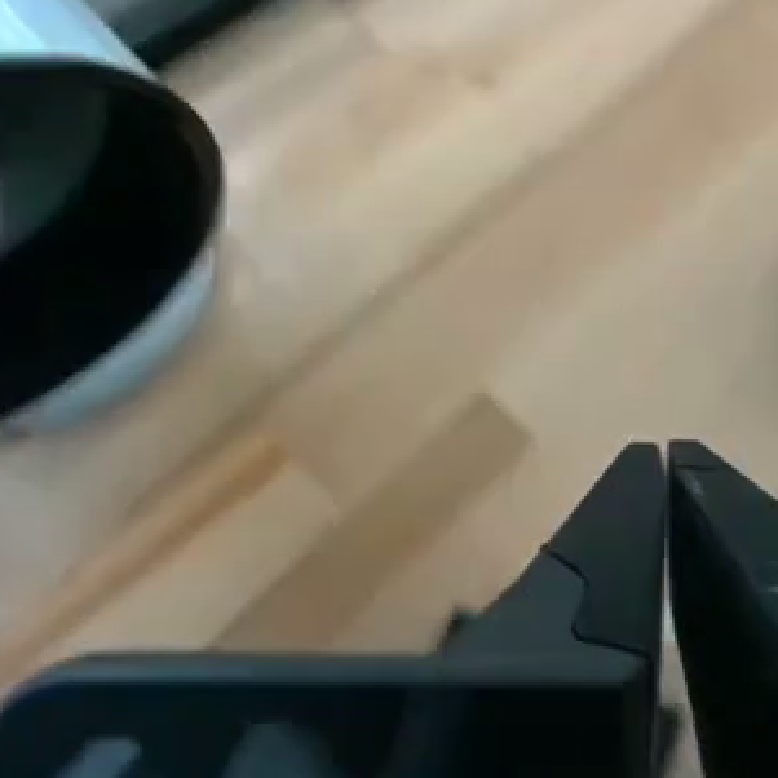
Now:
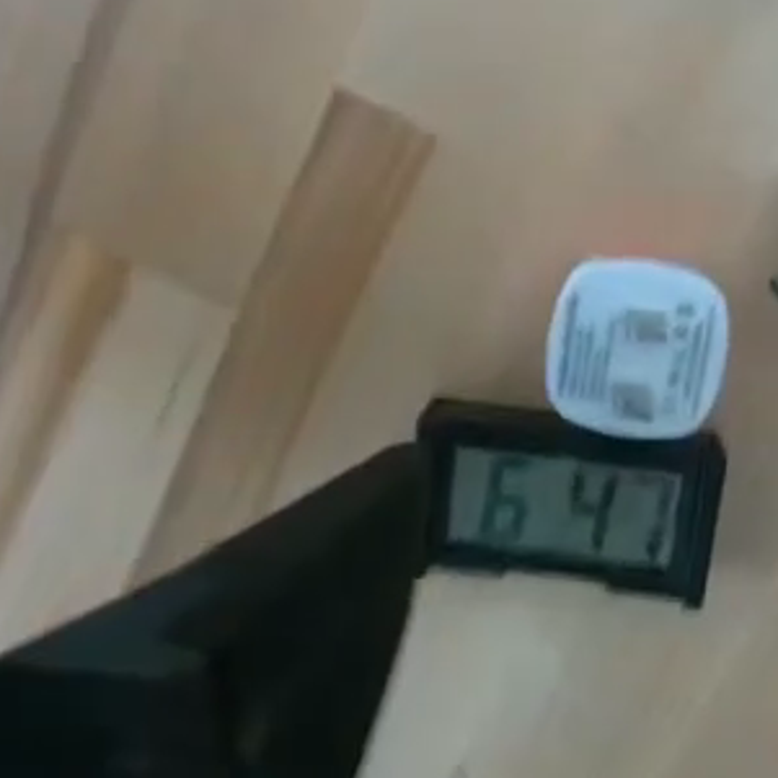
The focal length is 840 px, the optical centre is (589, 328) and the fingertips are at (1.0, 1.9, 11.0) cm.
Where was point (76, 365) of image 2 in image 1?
[200, 521]
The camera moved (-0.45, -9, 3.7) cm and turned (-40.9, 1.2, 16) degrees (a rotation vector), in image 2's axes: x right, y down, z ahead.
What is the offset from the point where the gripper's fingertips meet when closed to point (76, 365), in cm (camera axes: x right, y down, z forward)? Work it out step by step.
Match in image 1: (200, 521)
Lens distortion: small
With the camera's turn undone = (200, 521) rotated by (40.9, -1.2, -16) degrees = (140, 9)
Parallax in y = 9 - 365 = -356 px
Pixels from centre = 9 - 328 = -319 px
Depth = (focal length · move down - pixels from centre · move ahead) / parallax = (840 · (-9) - (-319) · 3.7) / (-356) = (-7560 - (-1180.3)) / (-356) = -6379.7 / (-356) = 17.9 cm
Right of the camera ≈ -11.1 cm
Down from the camera ≈ 0.8 cm
Offset = (right, down, depth) - fingertips = (-11.1, 0.8, 17.9) - (1.0, 1.9, 11.0) = (-12.1, -1.1, 6.9) cm
Between the fingers? no
